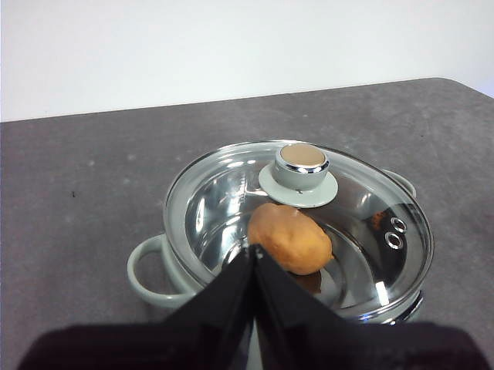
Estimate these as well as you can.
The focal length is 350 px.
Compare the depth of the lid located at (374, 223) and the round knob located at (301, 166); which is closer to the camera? the round knob
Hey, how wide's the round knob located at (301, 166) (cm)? 4.2 centimetres
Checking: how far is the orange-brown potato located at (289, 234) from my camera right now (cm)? 31.5 centimetres
